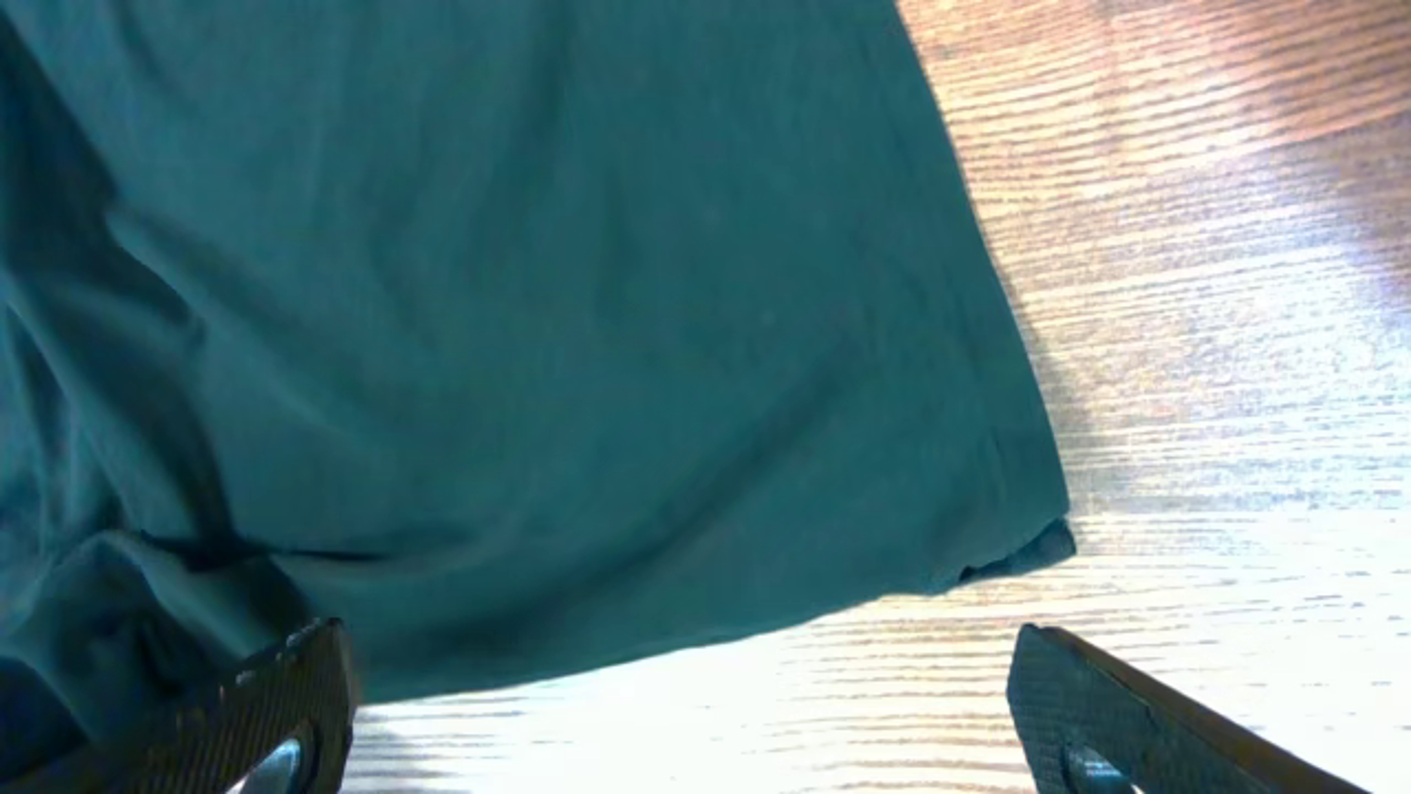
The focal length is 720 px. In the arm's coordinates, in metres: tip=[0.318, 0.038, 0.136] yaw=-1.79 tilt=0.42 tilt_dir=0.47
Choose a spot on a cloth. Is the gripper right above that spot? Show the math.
Cloth: at (516, 371)
Going straight down, the gripper lands at: (824, 457)
Error right in the picture: about -0.115 m
Error up in the picture: about 0.025 m
Picture right, in the arm's axes = (cos(yaw), sin(yaw)) = (cos(-1.79), sin(-1.79)) = (-0.217, -0.976)
Picture up, in the arm's axes = (-sin(yaw), cos(yaw)) = (0.976, -0.217)
Move = error right * picture right + error up * picture up = -0.115 * (-0.217, -0.976) + 0.025 * (0.976, -0.217) = (0.049, 0.107) m
Target = tip + move = (0.318, 0.038) + (0.049, 0.107) = (0.367, 0.145) m
Length of the move = sqrt(0.049^2 + 0.107^2) = 0.118 m
Lined up (within 0.02 m)? 0.118 >= 0.02, so no
